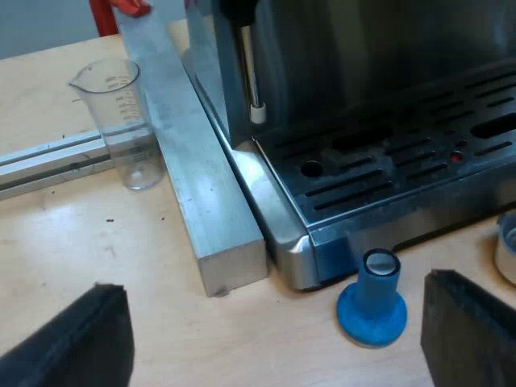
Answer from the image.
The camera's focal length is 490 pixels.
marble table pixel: marble table not visible
thin wand (x, y): (x=251, y=64)
the blue tamper real width (metres): 0.048
the pale wooden table located at (x=97, y=234) distance from viewpoint (metres): 0.439
grey rail (x, y): (x=48, y=158)
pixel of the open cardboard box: not visible
